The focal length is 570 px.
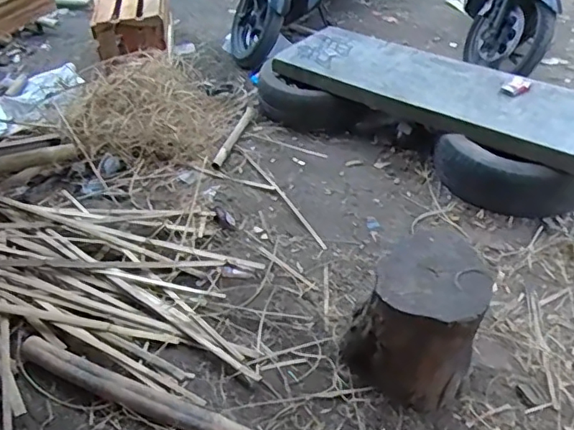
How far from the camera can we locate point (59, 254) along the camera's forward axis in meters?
1.676

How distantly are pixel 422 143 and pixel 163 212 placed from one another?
105.7cm

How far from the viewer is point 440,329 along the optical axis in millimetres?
1260

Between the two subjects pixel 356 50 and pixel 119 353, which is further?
pixel 356 50

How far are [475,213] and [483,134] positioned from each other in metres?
0.282

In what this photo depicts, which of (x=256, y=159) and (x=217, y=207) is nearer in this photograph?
(x=217, y=207)

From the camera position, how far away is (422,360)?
1334mm

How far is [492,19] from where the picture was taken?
2.600 m

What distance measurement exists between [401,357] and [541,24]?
1751mm

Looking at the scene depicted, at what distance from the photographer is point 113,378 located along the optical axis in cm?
142.3

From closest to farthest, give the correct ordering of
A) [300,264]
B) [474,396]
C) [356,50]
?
[474,396]
[300,264]
[356,50]

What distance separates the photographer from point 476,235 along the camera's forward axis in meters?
1.975

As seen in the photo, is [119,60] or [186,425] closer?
[186,425]

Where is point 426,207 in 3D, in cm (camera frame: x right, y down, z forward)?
(50.6, -2.6, 209.9)

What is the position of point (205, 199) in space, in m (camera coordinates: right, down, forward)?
(-0.294, -0.057, 2.050)

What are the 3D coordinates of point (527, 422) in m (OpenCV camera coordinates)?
(0.593, 0.512, 1.440)

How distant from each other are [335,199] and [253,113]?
0.649 metres

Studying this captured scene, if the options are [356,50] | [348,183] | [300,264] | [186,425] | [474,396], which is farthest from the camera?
[356,50]

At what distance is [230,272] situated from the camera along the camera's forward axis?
5.806ft

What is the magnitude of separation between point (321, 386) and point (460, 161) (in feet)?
3.303

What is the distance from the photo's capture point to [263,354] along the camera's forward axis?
1.556 m

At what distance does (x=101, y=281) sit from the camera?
1.655 metres

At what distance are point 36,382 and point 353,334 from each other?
80.7 centimetres
